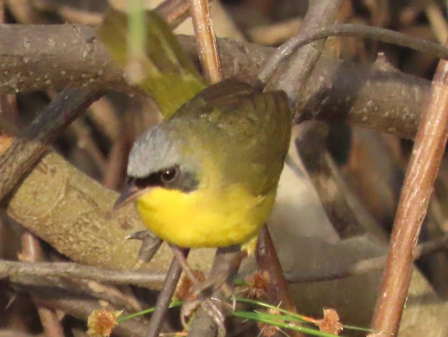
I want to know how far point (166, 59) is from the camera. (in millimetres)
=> 310
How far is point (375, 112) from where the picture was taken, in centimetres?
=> 35.4
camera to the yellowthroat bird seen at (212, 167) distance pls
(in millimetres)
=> 285
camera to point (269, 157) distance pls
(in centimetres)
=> 30.2
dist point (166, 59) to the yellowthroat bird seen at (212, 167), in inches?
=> 1.9
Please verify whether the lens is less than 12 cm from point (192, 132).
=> No.
